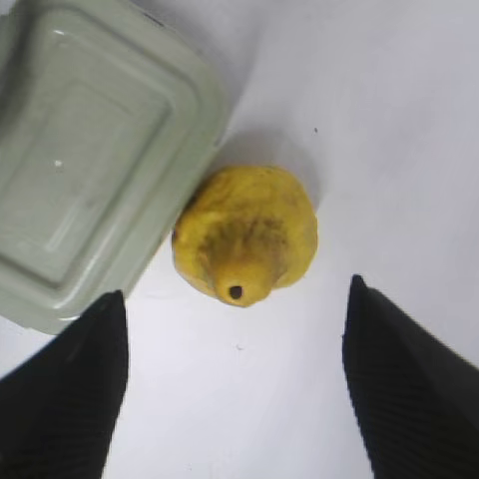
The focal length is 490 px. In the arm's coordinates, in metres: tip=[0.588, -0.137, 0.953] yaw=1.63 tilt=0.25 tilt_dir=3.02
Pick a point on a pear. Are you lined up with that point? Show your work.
Pear: at (244, 234)
Where the gripper would land: (224, 247)
Offset right in the picture ≈ 0.009 m
Offset up in the picture ≈ 0.003 m
Picture right, in the arm's axes = (cos(yaw), sin(yaw)) = (cos(1.63), sin(1.63)) = (-0.059, 0.998)
Picture up, in the arm's axes = (-sin(yaw), cos(yaw)) = (-0.998, -0.059)
Move = offset right × picture right + offset up × picture up = 0.009 × (-0.059, 0.998) + 0.003 × (-0.998, -0.059) = (-0.004, 0.009) m
New position = tip + move = (0.588, -0.137) + (-0.004, 0.009) = (0.584, -0.128) m
Length of the move = √((-0.004)² + 0.009²) = 0.010 m
Lined up (within 0.02 m)? 0.010 < 0.02, so yes
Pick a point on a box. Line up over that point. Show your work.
Box: at (60, 169)
Where the gripper would land: (224, 247)
Offset right in the picture ≈ -0.069 m
Offset up in the picture ≈ 0.030 m
Picture right, in the arm's axes = (cos(yaw), sin(yaw)) = (cos(1.63), sin(1.63)) = (-0.059, 0.998)
Picture up, in the arm's axes = (-sin(yaw), cos(yaw)) = (-0.998, -0.059)
Move = offset right × picture right + offset up × picture up = -0.069 × (-0.059, 0.998) + 0.030 × (-0.998, -0.059) = (-0.026, -0.071) m
New position = tip + move = (0.588, -0.137) + (-0.026, -0.071) = (0.562, -0.208) m
Length of the move = √((-0.026)² + (-0.071)²) = 0.076 m
Lined up before the move (within 0.02 m)? 0.076 ≥ 0.02, so no
